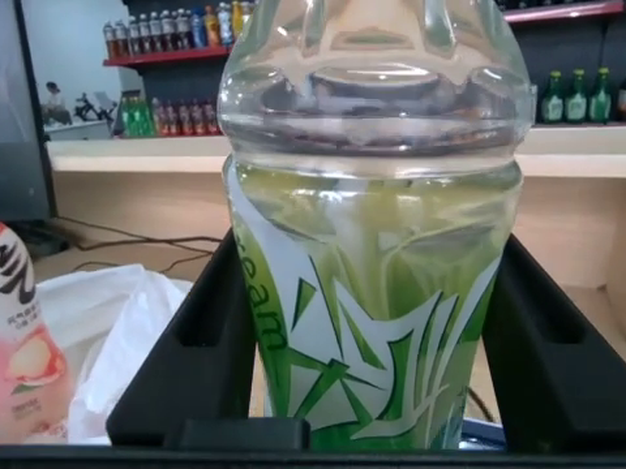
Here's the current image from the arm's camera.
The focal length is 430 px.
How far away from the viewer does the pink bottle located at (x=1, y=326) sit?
12.6in.
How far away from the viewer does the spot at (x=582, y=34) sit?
59.8in.
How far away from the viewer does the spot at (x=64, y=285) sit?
16.1in.
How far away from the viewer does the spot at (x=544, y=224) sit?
17.5in.
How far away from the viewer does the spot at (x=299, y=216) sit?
3.1in.
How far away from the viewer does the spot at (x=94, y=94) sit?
124.8in.
